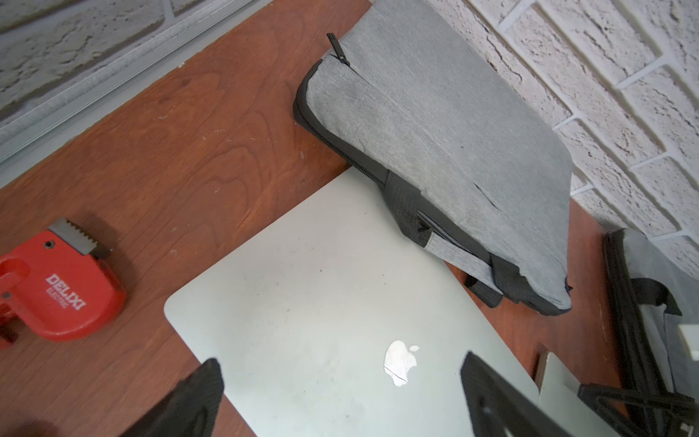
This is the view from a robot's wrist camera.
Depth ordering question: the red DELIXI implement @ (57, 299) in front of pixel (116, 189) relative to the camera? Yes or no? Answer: yes
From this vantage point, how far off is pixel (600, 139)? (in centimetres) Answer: 38.9cm
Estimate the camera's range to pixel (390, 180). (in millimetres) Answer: 233mm
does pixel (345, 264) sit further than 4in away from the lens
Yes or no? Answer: yes
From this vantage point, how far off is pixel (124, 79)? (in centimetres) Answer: 24.7cm
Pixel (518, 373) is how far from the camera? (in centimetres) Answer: 26.3cm
